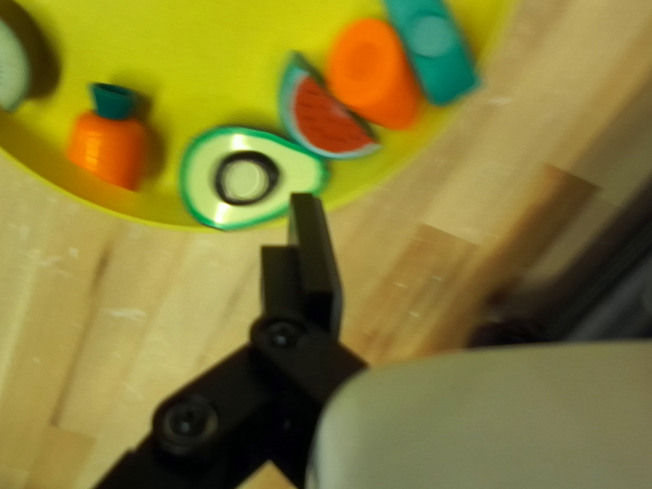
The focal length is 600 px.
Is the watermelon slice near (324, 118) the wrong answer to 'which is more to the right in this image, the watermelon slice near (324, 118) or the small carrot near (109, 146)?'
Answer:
No.
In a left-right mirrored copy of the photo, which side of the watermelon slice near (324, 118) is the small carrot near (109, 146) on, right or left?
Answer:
Right.
